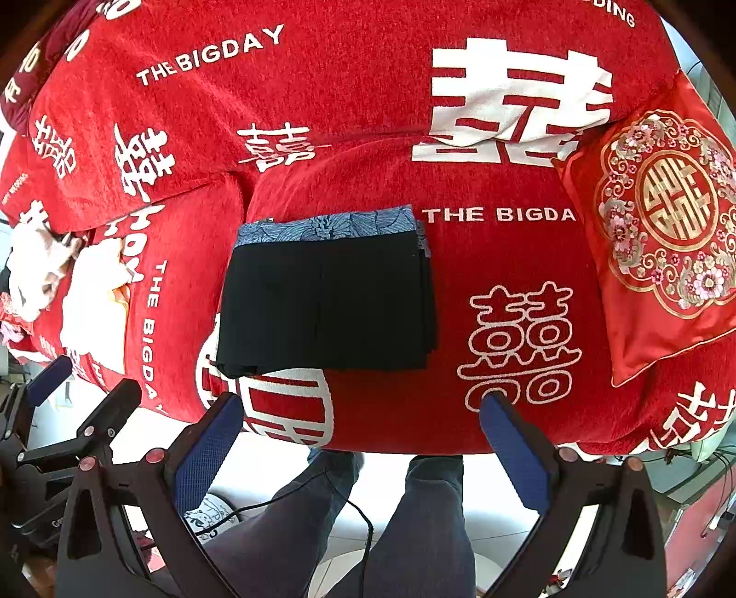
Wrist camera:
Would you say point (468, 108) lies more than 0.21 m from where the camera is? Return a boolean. true
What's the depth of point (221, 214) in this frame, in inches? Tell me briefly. Point (221, 214) appears at a camera distance of 19.6 in.
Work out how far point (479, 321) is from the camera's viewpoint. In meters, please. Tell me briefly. Point (479, 321) sits 0.346 m from the camera.
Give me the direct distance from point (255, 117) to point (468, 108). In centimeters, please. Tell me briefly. From point (255, 117) to point (468, 108) it is 35.7 cm.
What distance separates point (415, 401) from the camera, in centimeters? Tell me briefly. Point (415, 401) is at a depth of 35.2 cm.
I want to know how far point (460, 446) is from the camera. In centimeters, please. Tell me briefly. The range from the camera to point (460, 446) is 35.1 cm.
